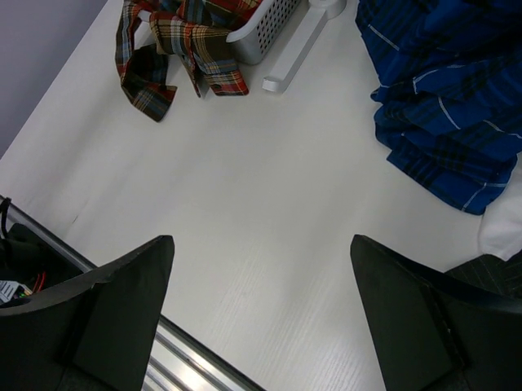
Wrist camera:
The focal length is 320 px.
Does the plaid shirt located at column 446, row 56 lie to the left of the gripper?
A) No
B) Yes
A)
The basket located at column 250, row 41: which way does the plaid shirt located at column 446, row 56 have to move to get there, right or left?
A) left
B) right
A)
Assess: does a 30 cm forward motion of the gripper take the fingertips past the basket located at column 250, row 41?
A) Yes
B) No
B)
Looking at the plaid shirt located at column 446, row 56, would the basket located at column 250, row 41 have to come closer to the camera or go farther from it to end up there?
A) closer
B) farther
A)
